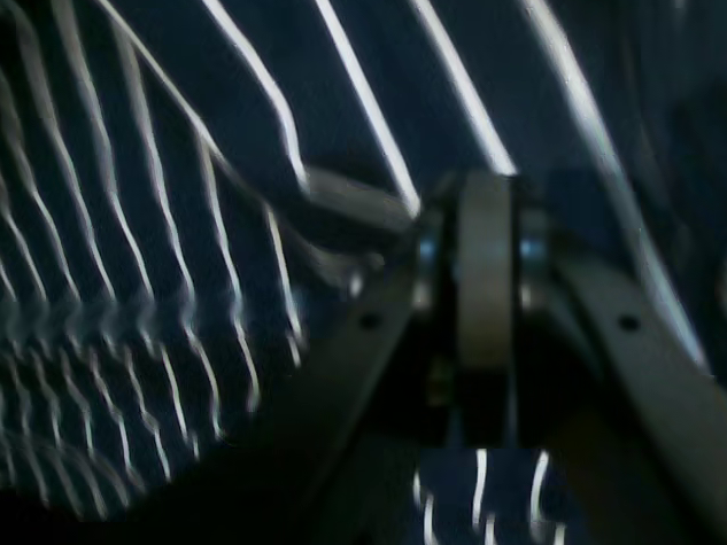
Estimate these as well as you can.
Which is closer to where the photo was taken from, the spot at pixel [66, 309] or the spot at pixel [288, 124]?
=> the spot at pixel [288, 124]
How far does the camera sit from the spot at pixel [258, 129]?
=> 218 mm
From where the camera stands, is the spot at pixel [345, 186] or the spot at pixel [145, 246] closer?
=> the spot at pixel [345, 186]
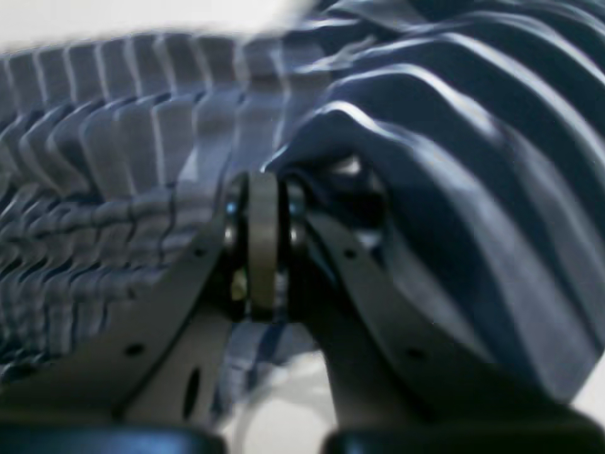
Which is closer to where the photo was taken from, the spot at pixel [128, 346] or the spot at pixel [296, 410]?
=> the spot at pixel [128, 346]
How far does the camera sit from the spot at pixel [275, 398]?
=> 265 mm
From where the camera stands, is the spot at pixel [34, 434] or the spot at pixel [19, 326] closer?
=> the spot at pixel [34, 434]
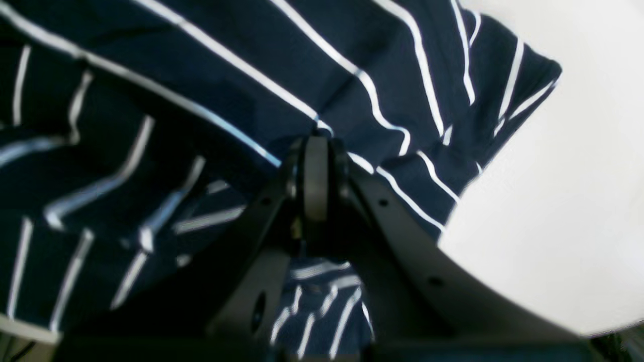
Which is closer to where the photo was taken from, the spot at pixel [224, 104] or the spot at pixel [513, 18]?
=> the spot at pixel [224, 104]
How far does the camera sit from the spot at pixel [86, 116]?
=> 118 mm
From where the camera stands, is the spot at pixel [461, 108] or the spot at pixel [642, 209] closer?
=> the spot at pixel [461, 108]
